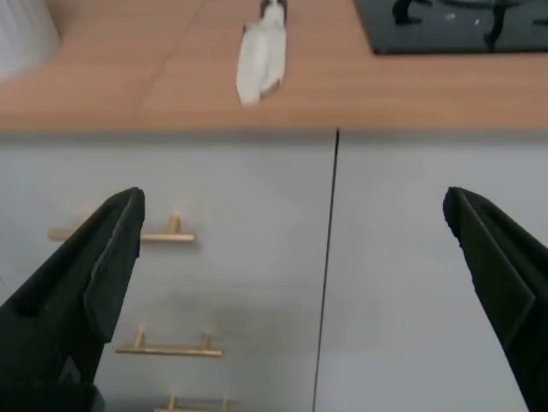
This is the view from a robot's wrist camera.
> How much greater is the camera distance to the spot at pixel x=485, y=34 than to the spot at pixel x=402, y=130?
Along the optical axis, the spot at pixel x=485, y=34 is offset behind the spot at pixel x=402, y=130 by 2.9 inches.
> Can you tell how far the spot at pixel x=60, y=26 is from the camera?
The depth at the spot at pixel x=60, y=26 is 17.6 inches.
> Tell me the distance from the camera to the spot at pixel x=508, y=126.
Along the camera's viewing axis, the spot at pixel x=508, y=126 is 11.6 inches out.
> Estimate how far from the lens the spot at pixel x=443, y=367 is.
Relative to the camera, the spot at pixel x=443, y=367 sits at a depth of 24.1 inches.
> Compute the depth of the spot at pixel x=6, y=172 in camera coordinates.
The camera sees the spot at pixel x=6, y=172 at a depth of 14.4 inches.
> 32 inches — is the spot at pixel x=422, y=219 closer than that to the camera? Answer yes or no.
Yes.
> Find the real distance, not the image one, between the spot at pixel x=443, y=367 and the spot at pixel x=508, y=126.
The distance of the spot at pixel x=443, y=367 from the spot at pixel x=508, y=126 is about 17.7 inches.
